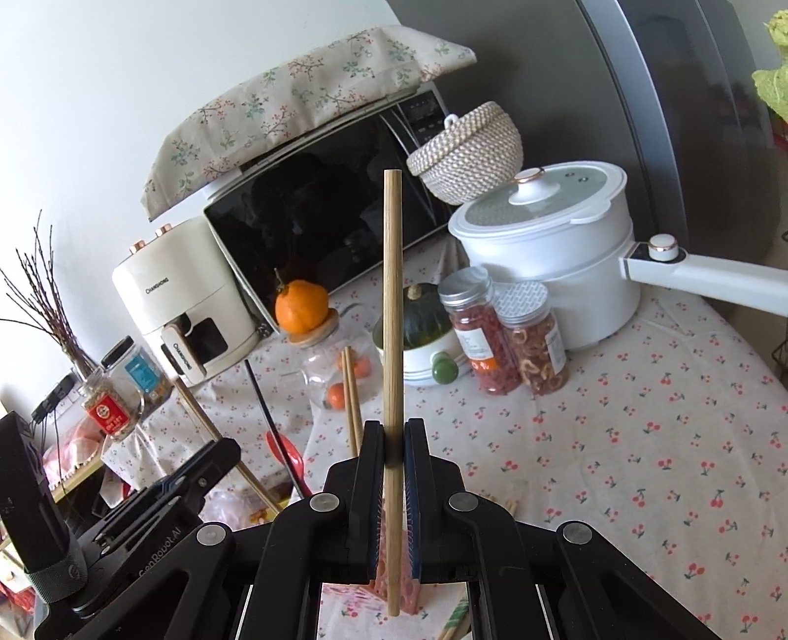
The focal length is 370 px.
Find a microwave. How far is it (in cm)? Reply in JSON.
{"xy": [302, 209], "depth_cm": 56.1}
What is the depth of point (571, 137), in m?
0.55
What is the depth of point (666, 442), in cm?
26.0
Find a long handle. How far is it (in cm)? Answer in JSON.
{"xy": [392, 403], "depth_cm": 12.1}
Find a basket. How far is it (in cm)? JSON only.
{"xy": [477, 154], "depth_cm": 42.4}
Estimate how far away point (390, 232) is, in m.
0.12
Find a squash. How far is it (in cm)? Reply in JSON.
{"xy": [302, 303], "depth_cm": 48.3}
